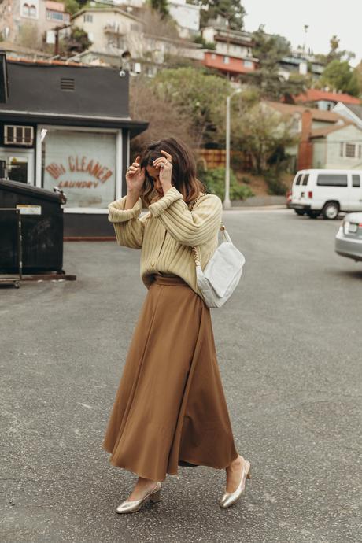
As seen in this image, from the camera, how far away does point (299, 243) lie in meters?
19.9

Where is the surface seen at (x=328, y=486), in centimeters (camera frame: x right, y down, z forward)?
(81, 118, 387)

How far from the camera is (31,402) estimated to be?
5.28 m

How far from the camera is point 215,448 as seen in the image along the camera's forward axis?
11.4ft

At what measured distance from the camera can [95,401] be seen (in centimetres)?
534

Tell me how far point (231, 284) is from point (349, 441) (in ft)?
5.73

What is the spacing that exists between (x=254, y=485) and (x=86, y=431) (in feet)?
4.25

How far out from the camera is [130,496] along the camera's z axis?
3.46 meters

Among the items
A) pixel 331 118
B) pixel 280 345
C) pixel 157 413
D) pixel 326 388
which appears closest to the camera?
pixel 157 413

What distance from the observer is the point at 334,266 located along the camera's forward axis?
15125 millimetres

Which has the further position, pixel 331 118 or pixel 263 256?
pixel 331 118

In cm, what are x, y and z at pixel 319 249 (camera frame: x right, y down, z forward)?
(363, -57, 1845)

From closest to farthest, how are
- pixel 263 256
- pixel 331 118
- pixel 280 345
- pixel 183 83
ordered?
1. pixel 280 345
2. pixel 263 256
3. pixel 183 83
4. pixel 331 118

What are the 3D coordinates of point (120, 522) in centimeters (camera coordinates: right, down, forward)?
(-29, 119, 336)

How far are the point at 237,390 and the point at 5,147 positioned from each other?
47.2ft

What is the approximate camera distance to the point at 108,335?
7785mm

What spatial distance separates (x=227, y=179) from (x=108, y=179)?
2307 centimetres

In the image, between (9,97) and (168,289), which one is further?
(9,97)

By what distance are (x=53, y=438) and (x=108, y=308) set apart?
5.02 meters

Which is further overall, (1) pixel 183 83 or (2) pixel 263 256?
(1) pixel 183 83

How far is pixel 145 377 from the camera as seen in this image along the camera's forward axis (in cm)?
339

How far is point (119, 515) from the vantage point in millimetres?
3426

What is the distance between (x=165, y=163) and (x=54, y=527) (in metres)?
1.77
